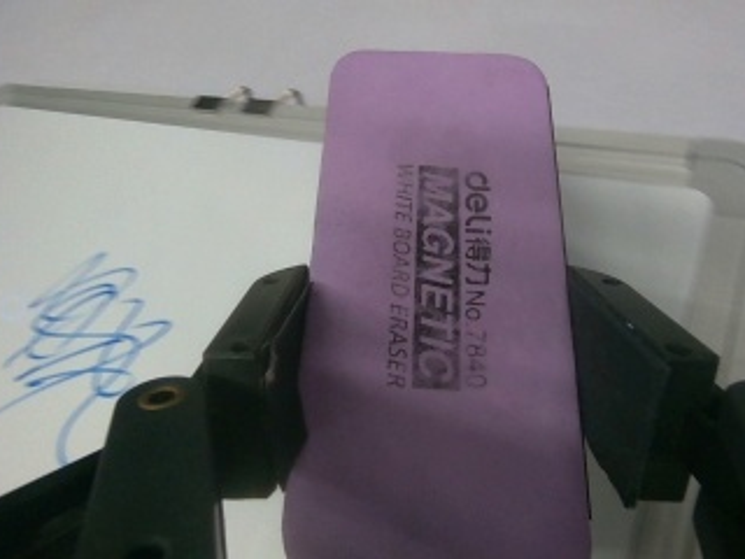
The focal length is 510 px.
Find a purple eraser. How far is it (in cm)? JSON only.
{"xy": [436, 473], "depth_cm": 8.1}
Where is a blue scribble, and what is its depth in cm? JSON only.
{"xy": [91, 338], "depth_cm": 21.1}
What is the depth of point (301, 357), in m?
0.088
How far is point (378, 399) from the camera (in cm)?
8.5
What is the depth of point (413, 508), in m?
0.079
